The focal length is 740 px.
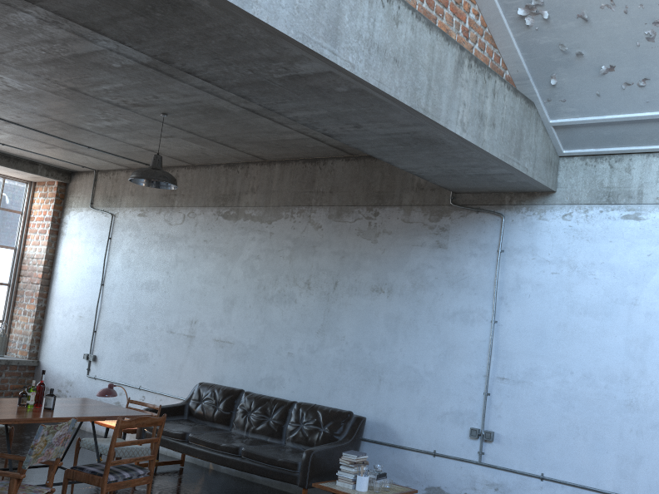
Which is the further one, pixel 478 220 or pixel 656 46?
pixel 478 220

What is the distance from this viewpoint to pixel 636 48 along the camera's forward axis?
5.60m

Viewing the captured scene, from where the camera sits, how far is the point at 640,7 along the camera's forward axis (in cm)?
529

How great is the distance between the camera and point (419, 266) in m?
7.78

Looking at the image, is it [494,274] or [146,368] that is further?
[146,368]

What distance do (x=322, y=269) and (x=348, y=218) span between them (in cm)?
67

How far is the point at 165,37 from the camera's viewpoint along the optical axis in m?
4.25

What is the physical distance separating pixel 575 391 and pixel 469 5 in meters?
3.48

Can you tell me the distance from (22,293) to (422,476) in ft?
25.7

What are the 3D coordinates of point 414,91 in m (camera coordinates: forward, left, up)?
(4.97, -0.58, 1.06)

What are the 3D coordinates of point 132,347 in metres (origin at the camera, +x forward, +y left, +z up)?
(10.51, 2.76, -1.41)

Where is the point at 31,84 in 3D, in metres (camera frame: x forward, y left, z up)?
(7.34, 2.91, 1.59)

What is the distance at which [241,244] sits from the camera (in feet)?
31.2

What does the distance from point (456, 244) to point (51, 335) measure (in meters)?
7.23

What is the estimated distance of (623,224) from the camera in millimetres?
6513

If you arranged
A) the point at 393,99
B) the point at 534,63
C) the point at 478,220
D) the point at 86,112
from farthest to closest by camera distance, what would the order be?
the point at 86,112 > the point at 478,220 > the point at 534,63 > the point at 393,99

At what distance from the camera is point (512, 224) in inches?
283

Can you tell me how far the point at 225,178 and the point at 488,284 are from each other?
13.7ft

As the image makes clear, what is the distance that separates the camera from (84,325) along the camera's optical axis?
37.1ft

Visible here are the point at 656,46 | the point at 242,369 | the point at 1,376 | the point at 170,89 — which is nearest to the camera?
the point at 656,46

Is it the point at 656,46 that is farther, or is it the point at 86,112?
the point at 86,112

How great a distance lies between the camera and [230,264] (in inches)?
376

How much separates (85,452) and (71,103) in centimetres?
435
